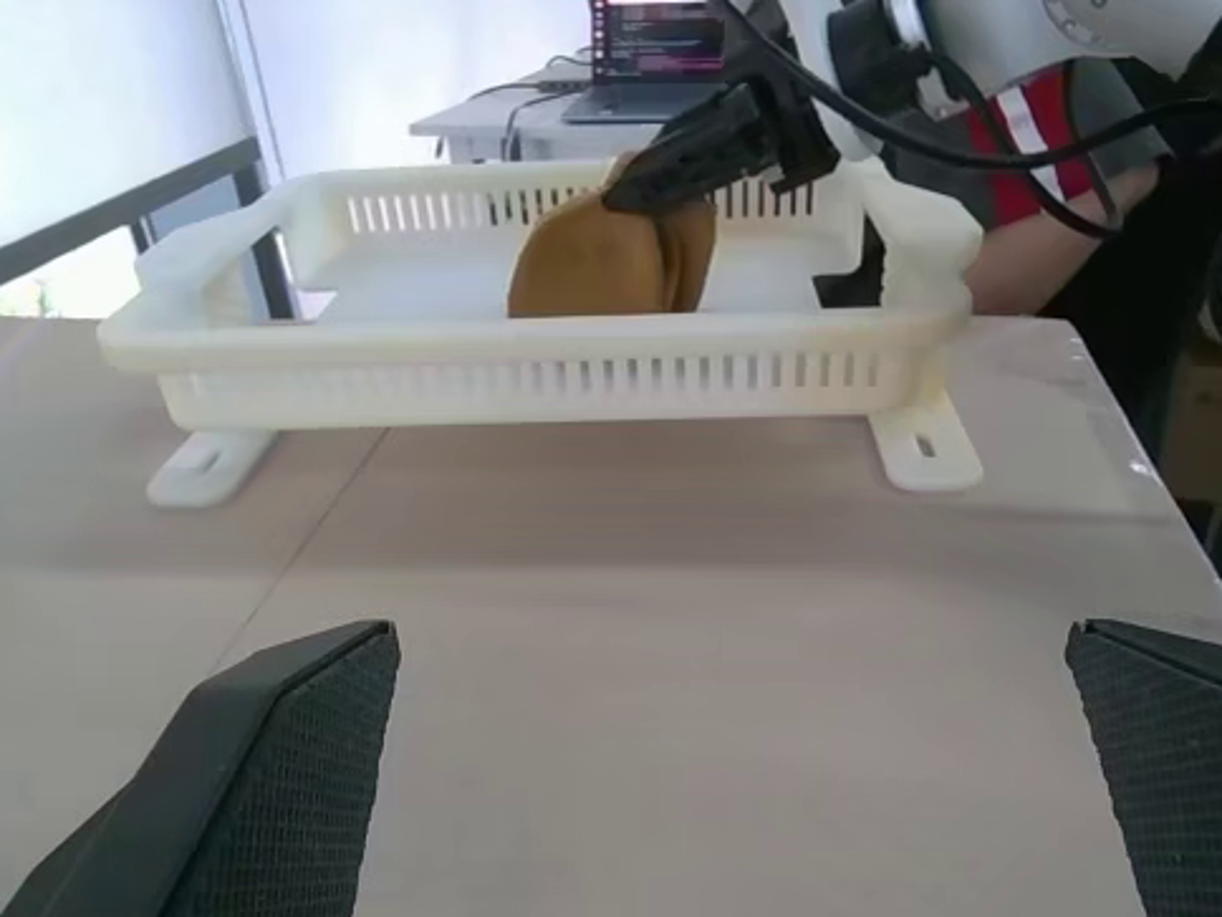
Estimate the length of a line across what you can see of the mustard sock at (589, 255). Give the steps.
True size ≈ 8.8 cm
Edge pixels: (518, 255), (710, 255)
Size in the image = 710 - 518 = 192 px
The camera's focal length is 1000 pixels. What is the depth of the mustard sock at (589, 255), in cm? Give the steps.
Depth = focal length * true size / size in the image = 1000 * 8.8 / 192 = 45.8 cm
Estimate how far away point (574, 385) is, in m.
0.380
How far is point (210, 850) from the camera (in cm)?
6.3
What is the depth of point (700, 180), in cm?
40.9
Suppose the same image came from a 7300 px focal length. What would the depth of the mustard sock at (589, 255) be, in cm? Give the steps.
Depth = focal length * true size / size in the image = 7300 * 8.8 / 192 = 334.6 cm
